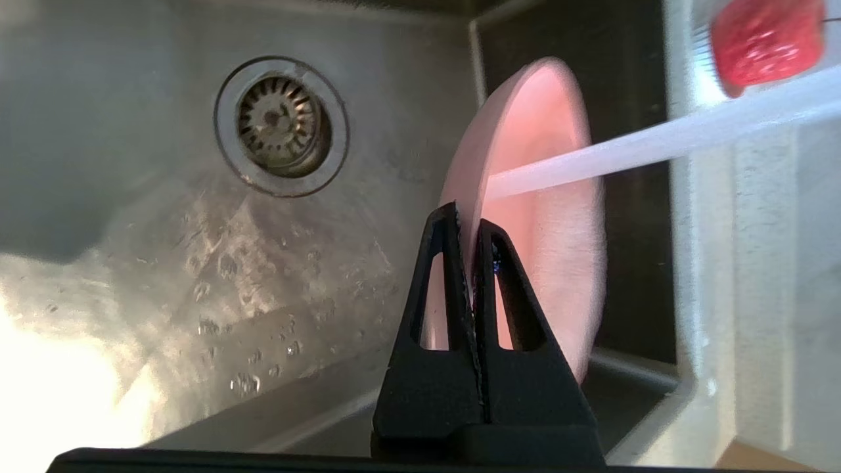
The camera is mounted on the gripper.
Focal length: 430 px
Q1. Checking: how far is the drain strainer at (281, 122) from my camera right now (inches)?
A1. 14.6

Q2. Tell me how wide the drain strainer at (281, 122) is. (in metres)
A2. 0.116

